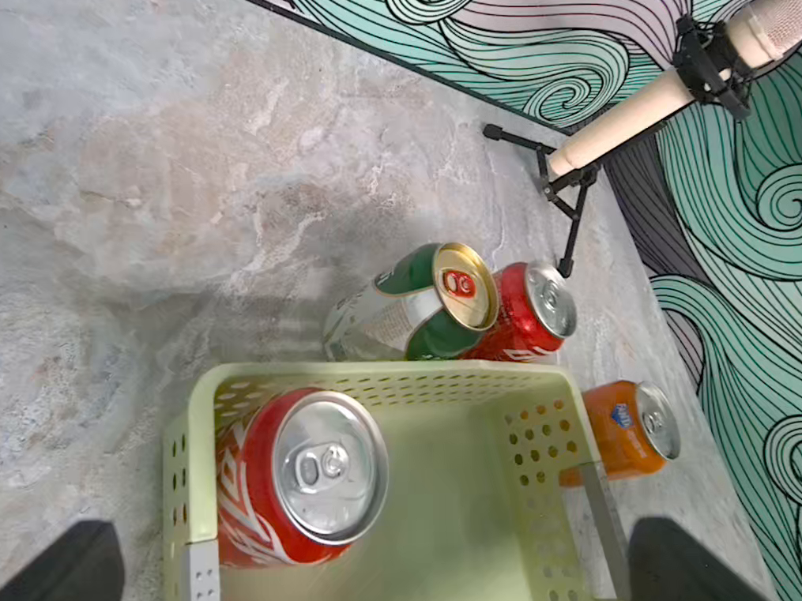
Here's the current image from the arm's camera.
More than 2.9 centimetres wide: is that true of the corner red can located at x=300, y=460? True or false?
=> True.
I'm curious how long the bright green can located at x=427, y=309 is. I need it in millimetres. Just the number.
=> 103
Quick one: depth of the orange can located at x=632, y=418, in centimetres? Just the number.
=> 38.0
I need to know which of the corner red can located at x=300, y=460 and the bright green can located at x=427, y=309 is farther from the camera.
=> bright green can
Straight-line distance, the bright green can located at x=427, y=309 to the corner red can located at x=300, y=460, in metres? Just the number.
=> 0.123
